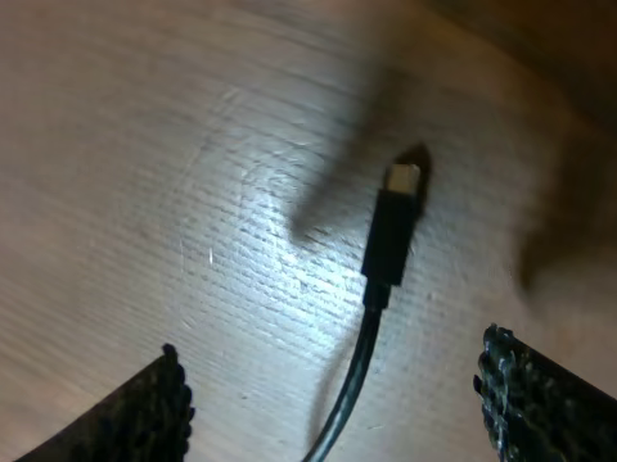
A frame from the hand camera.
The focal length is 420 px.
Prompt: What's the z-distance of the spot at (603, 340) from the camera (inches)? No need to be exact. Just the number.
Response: 4

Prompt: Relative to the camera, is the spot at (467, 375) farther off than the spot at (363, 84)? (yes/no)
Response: Yes

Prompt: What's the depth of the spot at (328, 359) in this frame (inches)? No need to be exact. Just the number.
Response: 6

